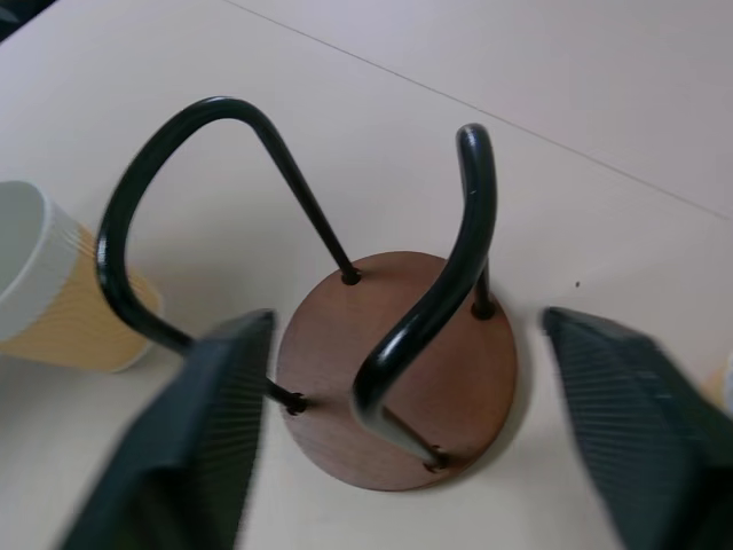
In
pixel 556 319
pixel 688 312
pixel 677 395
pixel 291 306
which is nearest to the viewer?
pixel 677 395

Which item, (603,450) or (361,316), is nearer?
(603,450)

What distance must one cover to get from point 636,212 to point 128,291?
21.1cm

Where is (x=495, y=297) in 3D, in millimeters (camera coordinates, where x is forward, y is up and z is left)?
(203, -10, -61)

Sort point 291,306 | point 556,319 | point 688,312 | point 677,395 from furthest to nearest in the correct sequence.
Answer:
point 291,306 → point 688,312 → point 556,319 → point 677,395

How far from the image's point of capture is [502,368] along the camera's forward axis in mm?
186

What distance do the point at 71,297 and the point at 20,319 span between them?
0.019 metres

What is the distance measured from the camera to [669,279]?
190mm

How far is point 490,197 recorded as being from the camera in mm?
86

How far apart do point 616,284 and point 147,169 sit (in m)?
0.186

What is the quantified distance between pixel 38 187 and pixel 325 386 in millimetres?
149

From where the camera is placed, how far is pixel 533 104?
0.249 meters

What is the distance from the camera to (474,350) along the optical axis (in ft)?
0.633

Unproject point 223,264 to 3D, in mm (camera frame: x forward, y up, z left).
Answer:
(250, 6, 76)

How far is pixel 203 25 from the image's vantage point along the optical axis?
37.3 cm

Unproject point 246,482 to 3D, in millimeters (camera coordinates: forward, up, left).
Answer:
(79, -36, 20)

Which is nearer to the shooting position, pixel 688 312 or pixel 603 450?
pixel 603 450

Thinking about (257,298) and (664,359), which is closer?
(664,359)

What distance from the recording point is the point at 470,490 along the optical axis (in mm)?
172

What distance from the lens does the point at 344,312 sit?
21.7 cm

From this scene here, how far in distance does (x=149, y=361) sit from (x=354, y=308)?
116mm

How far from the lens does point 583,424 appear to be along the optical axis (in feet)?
0.284

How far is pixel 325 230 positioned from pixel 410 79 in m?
0.154
